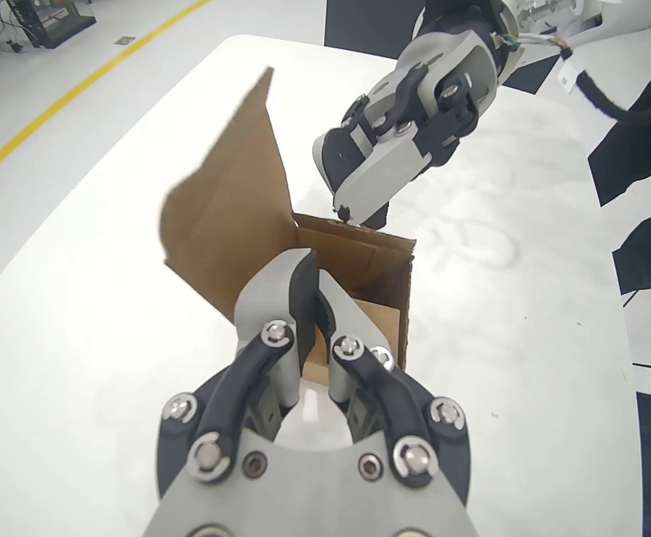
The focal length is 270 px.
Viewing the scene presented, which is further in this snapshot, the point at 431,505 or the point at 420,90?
the point at 420,90

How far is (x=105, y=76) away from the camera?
1544mm

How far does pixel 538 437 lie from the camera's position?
0.656ft

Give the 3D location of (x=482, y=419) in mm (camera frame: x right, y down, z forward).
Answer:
(120, 116, 204)

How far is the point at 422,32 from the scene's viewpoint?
17.8cm

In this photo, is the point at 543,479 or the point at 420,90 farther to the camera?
the point at 543,479

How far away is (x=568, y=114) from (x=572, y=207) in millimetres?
219

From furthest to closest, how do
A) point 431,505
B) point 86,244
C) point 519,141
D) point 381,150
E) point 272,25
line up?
point 272,25 > point 519,141 > point 86,244 > point 381,150 > point 431,505

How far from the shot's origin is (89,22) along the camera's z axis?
1895 millimetres

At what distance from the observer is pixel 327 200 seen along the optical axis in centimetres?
30.2

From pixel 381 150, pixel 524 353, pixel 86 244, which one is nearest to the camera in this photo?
pixel 381 150

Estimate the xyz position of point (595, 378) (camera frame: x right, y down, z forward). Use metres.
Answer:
(0.232, 0.094, 0.223)

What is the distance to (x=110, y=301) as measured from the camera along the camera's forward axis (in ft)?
0.755

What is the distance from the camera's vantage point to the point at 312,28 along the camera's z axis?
1.988 meters

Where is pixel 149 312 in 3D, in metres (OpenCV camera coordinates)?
(-0.155, 0.039, 0.228)

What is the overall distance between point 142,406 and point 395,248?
8.66 inches

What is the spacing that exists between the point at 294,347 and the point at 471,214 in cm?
28.8

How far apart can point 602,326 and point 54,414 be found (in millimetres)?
478

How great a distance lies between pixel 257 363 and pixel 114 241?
271mm

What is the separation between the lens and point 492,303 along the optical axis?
0.832 ft

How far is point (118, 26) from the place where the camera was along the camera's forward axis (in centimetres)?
189.2

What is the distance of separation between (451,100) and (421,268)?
0.538 ft

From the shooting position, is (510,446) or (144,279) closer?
(510,446)
